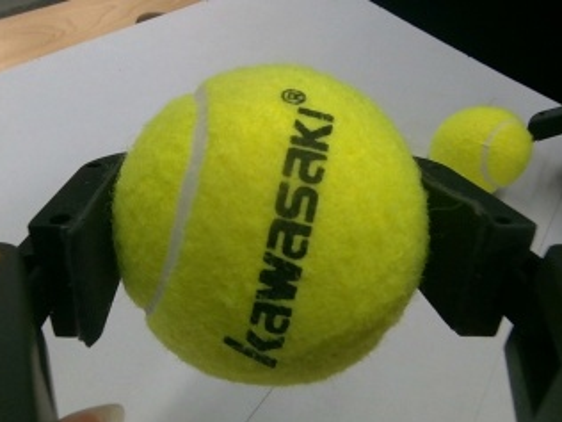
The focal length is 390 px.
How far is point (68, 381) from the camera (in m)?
0.177
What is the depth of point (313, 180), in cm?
6.8
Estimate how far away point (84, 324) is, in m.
0.081
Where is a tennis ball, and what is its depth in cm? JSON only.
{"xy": [269, 219], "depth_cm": 6.8}
